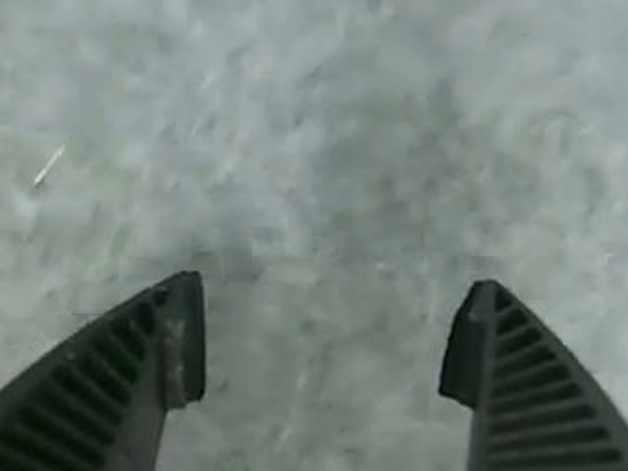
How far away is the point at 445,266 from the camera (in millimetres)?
182

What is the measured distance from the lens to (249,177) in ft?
0.51

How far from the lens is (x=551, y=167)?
0.624ft

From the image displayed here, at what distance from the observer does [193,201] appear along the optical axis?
5.95 inches

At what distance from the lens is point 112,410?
100mm

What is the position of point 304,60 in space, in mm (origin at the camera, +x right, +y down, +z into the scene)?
(-2, -33, 155)

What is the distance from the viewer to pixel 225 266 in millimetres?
157

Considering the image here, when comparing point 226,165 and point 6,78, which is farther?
point 226,165

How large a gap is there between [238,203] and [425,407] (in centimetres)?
6.6

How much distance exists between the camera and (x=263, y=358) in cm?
16.5

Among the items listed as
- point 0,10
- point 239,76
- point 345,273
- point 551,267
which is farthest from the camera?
point 551,267

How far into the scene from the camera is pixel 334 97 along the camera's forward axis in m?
0.16

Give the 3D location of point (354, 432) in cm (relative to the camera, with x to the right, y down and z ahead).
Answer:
(0.8, 4.1, 18.0)

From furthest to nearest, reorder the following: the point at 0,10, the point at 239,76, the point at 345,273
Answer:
the point at 345,273 → the point at 239,76 → the point at 0,10

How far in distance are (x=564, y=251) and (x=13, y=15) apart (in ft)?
0.43

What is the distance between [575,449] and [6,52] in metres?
0.10

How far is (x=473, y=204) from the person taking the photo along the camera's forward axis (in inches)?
7.16

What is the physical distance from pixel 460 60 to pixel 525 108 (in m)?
0.02

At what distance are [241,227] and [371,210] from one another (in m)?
0.03

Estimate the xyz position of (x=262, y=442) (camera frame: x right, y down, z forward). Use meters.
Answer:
(-0.010, 0.041, 0.169)

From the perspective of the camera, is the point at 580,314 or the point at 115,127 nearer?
the point at 115,127

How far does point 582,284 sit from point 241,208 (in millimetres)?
91
